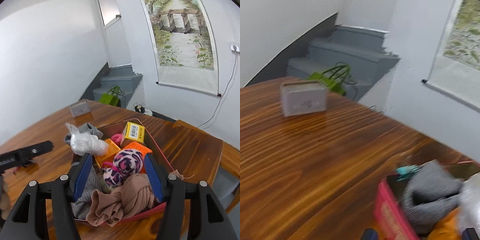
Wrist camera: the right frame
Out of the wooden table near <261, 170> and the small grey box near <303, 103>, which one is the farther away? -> the small grey box
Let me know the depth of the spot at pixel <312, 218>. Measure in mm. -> 242mm
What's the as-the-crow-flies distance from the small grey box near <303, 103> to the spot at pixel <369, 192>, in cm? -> 28.8cm
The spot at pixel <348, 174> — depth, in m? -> 0.325m
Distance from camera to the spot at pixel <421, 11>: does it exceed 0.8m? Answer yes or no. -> yes
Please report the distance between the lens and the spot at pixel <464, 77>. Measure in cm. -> 116.9cm
